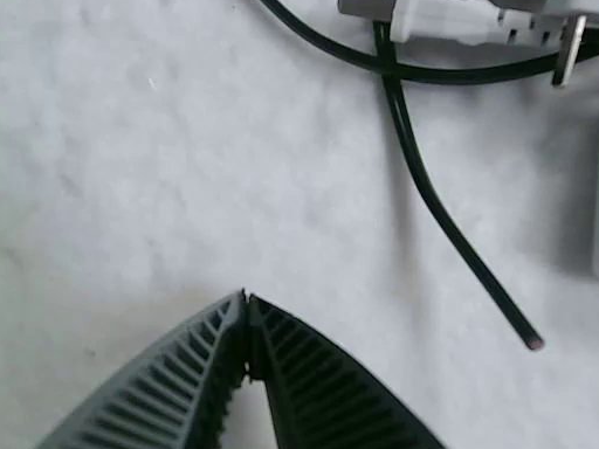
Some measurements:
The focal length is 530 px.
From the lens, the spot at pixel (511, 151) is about 14.0 centimeters away.
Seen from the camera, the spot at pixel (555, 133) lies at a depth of 13.9 centimeters.
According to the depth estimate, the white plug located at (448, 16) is 12.6 centimeters from the camera.
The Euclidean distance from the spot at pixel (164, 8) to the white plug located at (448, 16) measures 8.5 centimeters.
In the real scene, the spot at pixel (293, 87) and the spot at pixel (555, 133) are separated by 7.1 centimeters, point to point.
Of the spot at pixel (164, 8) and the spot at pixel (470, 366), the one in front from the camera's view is the spot at pixel (470, 366).
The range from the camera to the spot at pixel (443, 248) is 13.9 centimeters.
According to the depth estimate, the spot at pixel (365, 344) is 13.8 centimeters from the camera.
